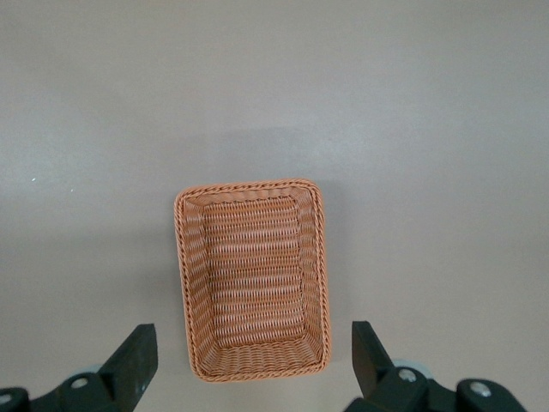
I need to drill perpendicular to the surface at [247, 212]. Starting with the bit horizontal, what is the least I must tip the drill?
89 deg.

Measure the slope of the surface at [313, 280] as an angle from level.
63 deg.

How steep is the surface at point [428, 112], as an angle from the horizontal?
0 deg.

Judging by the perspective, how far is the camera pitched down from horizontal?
85 deg.

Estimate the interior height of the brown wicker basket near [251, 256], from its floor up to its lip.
5.6 centimetres.

